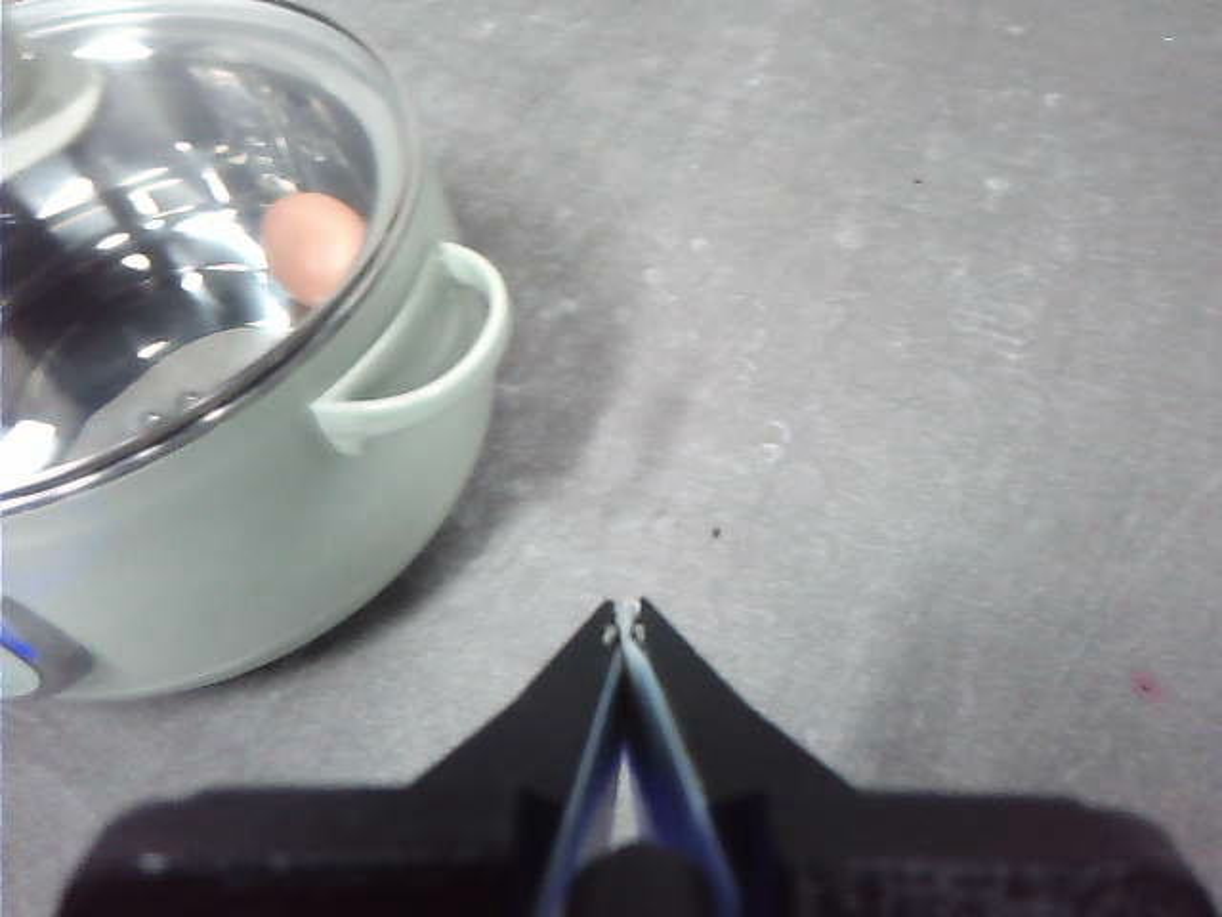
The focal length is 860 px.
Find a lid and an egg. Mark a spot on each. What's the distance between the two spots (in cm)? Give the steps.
Lid: at (210, 161), depth ≈ 35.7 cm
Egg: at (312, 230), depth ≈ 34.2 cm
Offset across the image ≈ 5.7 cm
Depth offset = 35.7 - 34.2 = 1.5 cm
Total distance = sqrt(offset across the image^2 + depth offset^2) = sqrt(5.7^2 + 1.5^2) = 5.9 cm
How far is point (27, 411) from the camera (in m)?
0.345
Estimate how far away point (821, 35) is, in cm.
52.9
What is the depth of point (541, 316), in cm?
41.4
